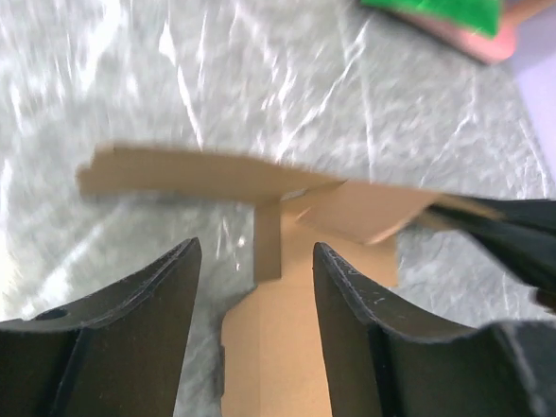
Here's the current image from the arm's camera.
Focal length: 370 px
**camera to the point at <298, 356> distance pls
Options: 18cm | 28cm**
28cm

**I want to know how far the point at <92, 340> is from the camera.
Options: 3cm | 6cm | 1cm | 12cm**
6cm

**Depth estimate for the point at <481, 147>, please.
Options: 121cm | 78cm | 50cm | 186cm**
50cm

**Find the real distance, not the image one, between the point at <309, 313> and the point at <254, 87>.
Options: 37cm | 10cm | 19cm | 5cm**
19cm

